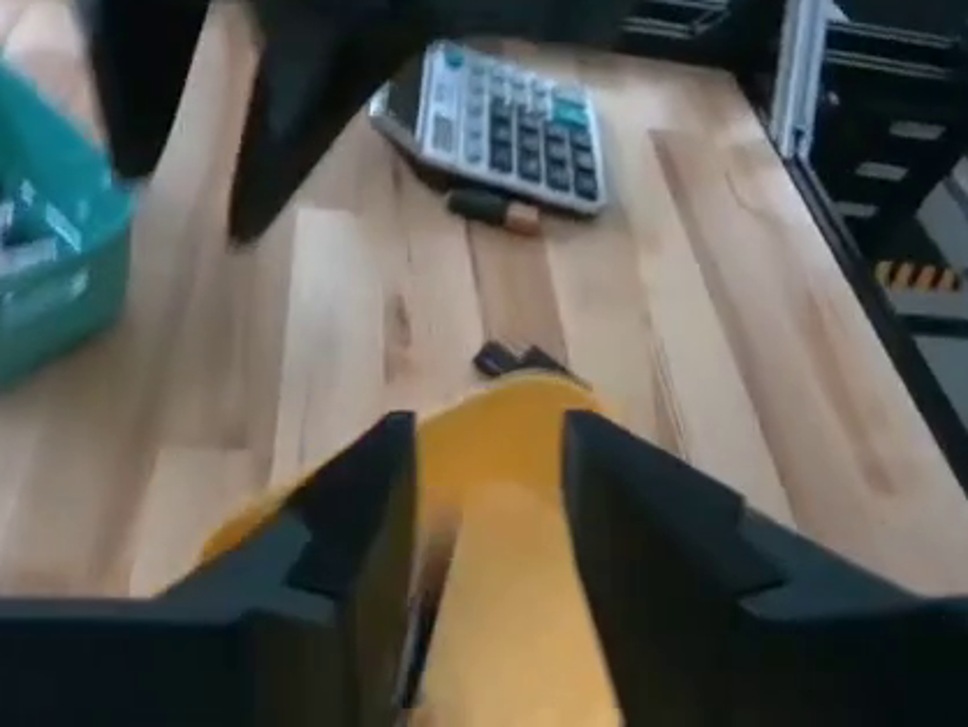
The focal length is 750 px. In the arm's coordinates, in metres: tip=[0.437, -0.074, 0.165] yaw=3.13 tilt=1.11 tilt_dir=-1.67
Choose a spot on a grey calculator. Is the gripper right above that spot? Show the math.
Grey calculator: pixel (501, 123)
Spot straight below the gripper: below the image
Offset right in the image ≈ 0.053 m
Offset up in the image ≈ 0.312 m
Image right, in the arm's axes = (cos(yaw), sin(yaw)) = (cos(3.13), sin(3.13)) = (-1.000, 0.012)
Image up, in the arm's axes = (-sin(yaw), cos(yaw)) = (-0.012, -1.000)
Move = offset right × image right + offset up × image up = 0.053 × (-1.000, 0.012) + 0.312 × (-0.012, -1.000) = (-0.057, -0.311) m
Goal = tip + move = (0.437, -0.074) + (-0.057, -0.311) = (0.380, -0.385) m
Length of the move = √((-0.057)² + (-0.311)²) = 0.316 m
Lined up (within 0.02 m)? 0.316 ≥ 0.02, so no
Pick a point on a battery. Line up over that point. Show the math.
Battery: pixel (496, 211)
Spot straight below the gripper: below the image
Offset right in the image ≈ 0.051 m
Offset up in the image ≈ 0.254 m
Image right, in the arm's axes = (cos(yaw), sin(yaw)) = (cos(3.13), sin(3.13)) = (-1.000, 0.012)
Image up, in the arm's axes = (-sin(yaw), cos(yaw)) = (-0.012, -1.000)
Move = offset right × image right + offset up × image up = 0.051 × (-1.000, 0.012) + 0.254 × (-0.012, -1.000) = (-0.054, -0.253) m
Goal = tip + move = (0.437, -0.074) + (-0.054, -0.253) = (0.383, -0.327) m
Length of the move = √((-0.054)² + (-0.253)²) = 0.259 m
Lined up to begin with (within 0.02 m)? 0.259 ≥ 0.02, so no
